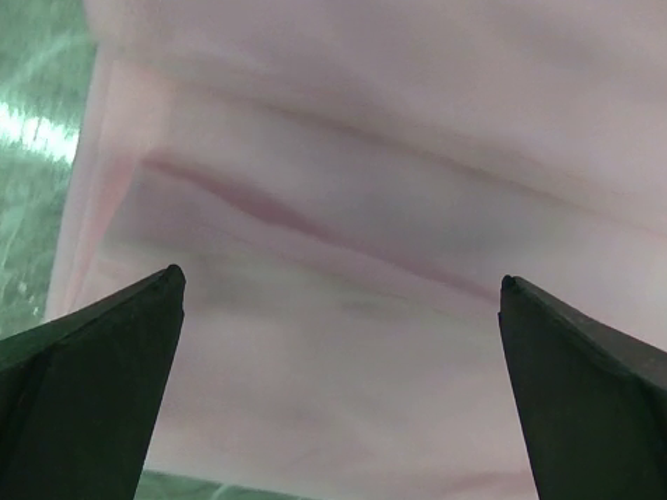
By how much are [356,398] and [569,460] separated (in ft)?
0.391

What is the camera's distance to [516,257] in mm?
195

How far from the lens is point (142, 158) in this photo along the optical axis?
163mm

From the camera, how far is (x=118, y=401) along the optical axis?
114mm

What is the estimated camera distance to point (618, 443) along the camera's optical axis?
79 mm

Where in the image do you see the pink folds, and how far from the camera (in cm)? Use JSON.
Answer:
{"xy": [393, 161], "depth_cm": 17.4}

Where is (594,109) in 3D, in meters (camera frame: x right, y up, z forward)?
(0.087, 0.047, 0.175)

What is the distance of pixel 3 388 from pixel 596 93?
0.581 feet

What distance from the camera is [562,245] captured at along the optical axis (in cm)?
19.6

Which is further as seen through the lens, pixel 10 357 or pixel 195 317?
pixel 195 317

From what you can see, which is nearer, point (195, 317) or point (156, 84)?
point (156, 84)

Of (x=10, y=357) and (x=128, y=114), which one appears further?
(x=128, y=114)

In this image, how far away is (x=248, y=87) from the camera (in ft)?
0.519

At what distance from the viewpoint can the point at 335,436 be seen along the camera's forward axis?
0.219 meters

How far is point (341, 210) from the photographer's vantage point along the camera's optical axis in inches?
7.04

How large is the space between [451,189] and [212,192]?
7.7cm

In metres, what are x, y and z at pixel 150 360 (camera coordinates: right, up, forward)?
(-0.042, -0.026, 0.131)

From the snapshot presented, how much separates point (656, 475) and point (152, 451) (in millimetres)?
183
